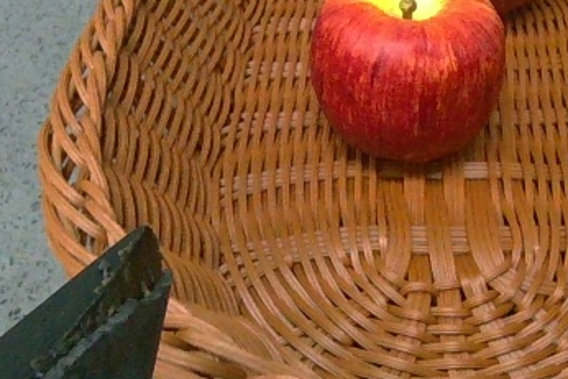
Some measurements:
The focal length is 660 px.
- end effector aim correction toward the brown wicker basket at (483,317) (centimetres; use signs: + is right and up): 2.9, -9.3
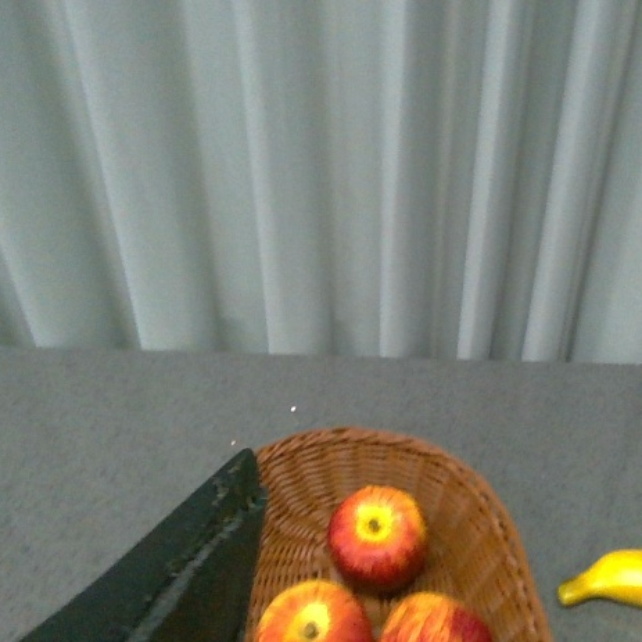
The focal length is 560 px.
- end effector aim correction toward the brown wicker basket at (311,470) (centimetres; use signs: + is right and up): -7.9, -25.2
